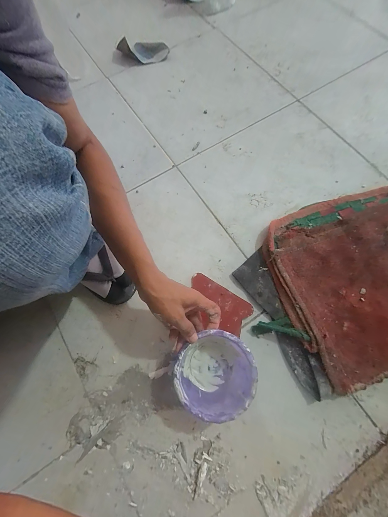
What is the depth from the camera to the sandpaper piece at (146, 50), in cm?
65.3
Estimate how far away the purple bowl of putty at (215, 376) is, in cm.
36.3
